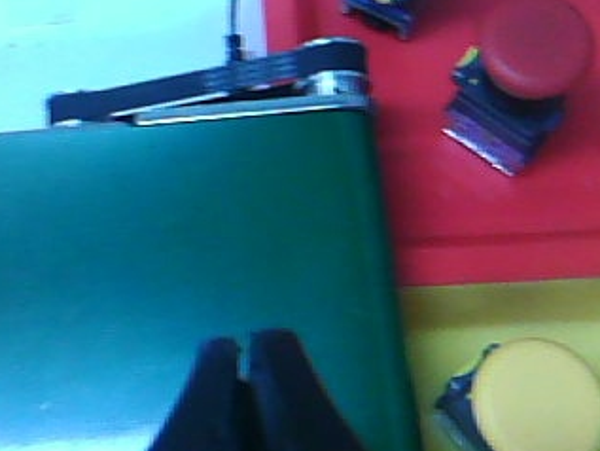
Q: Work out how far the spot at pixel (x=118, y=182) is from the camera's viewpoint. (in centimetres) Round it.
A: Approximately 30 cm
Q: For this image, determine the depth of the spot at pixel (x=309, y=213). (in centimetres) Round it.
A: Approximately 30 cm
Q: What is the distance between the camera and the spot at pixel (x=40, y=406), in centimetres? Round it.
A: Approximately 28 cm
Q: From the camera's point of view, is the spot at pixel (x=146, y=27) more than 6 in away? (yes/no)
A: Yes
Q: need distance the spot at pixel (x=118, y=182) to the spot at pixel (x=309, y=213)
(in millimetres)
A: Approximately 63 mm
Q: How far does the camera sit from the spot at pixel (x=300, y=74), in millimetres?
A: Approximately 314 mm
